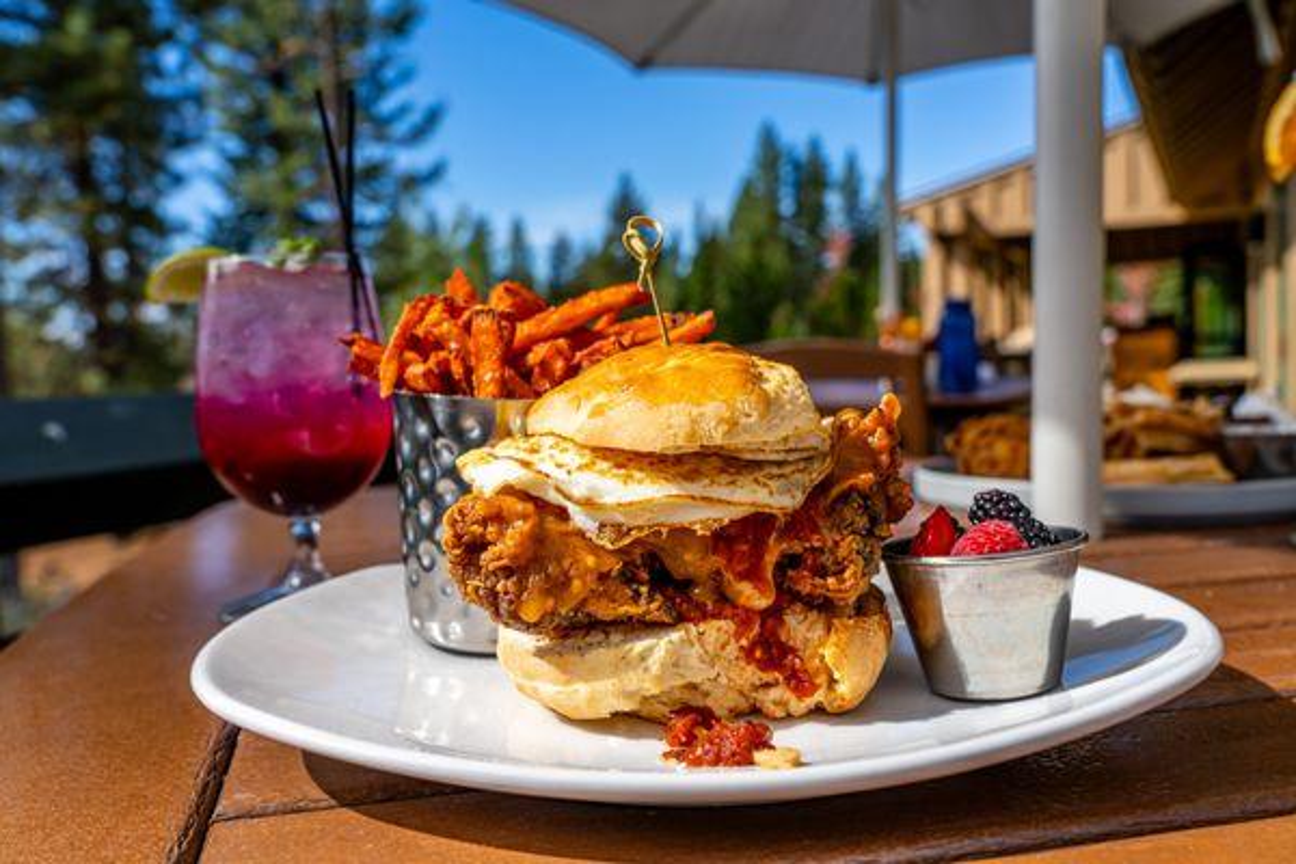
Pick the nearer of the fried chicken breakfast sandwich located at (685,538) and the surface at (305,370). The fried chicken breakfast sandwich located at (685,538)
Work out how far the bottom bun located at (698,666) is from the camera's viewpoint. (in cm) 49.8 centimetres
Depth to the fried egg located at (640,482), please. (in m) 0.484 metres
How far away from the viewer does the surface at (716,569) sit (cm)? 50.3 centimetres
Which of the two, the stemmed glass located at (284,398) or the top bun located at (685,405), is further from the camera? The stemmed glass
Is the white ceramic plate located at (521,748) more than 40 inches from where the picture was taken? No
